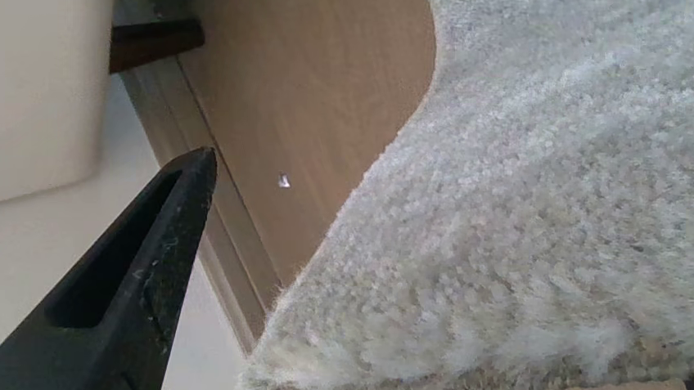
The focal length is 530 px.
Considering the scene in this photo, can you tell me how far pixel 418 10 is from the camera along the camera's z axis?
1.168ft

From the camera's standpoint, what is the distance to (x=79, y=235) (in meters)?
0.60

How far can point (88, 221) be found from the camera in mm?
607

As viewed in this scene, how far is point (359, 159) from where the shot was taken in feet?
1.52
